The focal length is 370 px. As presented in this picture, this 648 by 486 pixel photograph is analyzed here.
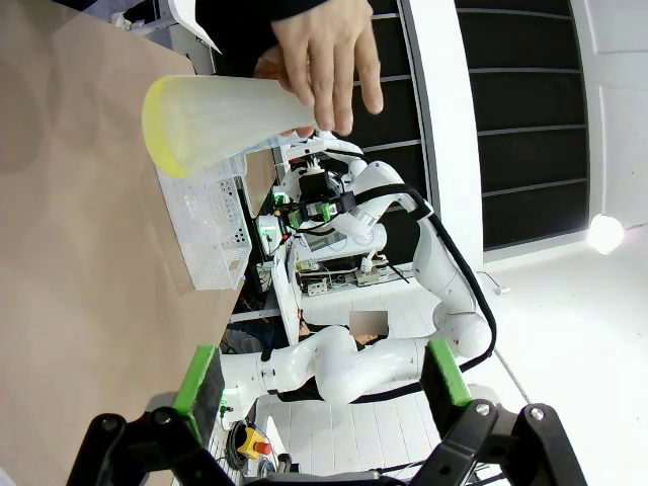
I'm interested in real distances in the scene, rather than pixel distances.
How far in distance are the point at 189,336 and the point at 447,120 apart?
428.7cm

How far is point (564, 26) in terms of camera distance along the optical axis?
3740 millimetres

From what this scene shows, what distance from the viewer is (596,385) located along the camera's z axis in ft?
8.450

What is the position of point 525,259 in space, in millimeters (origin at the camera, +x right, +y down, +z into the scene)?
(3024, 151, 4870)

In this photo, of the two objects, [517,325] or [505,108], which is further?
[505,108]

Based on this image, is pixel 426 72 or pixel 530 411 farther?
pixel 426 72

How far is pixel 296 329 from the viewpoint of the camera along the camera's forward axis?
2.262 meters

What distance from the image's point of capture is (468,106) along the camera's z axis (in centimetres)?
402.6

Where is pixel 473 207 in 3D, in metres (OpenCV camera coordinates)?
(2.013, -0.568, 4.590)

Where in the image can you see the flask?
(218, 122)

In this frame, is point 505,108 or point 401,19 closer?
point 401,19

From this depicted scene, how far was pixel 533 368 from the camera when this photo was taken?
9.986ft

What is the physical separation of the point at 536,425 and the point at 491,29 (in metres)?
5.169

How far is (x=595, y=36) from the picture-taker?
3.479m

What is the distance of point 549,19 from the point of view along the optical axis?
3.707 meters

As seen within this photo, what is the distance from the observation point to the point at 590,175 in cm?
474.3

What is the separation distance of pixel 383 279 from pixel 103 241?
483.2cm

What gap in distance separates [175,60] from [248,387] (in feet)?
2.541
